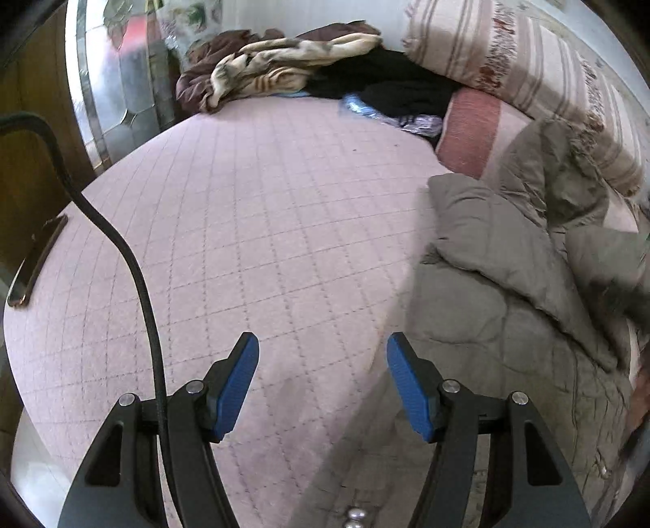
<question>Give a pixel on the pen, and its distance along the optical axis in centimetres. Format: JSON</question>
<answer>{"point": null, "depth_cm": null}</answer>
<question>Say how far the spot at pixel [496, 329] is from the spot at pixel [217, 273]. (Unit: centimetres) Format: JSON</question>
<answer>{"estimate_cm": 26.3}</answer>
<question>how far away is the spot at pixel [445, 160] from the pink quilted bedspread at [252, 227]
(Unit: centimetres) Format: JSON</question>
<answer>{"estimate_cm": 45.5}</answer>
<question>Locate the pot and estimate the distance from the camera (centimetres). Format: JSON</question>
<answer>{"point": null, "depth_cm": null}</answer>
